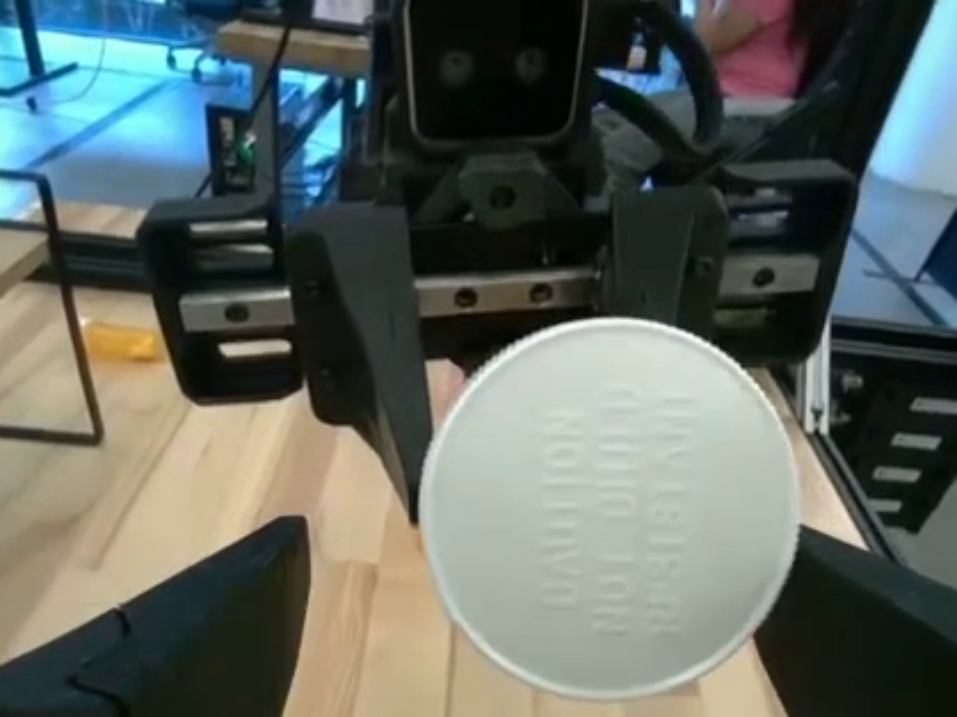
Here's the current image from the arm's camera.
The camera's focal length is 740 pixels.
Prompt: How wide should I open the fingers to get around the white disc @ 610,501?
Response: I'd estimate 43 mm.

Prompt: What's the camera's distance to the white disc @ 610,501?
Response: 83 mm.

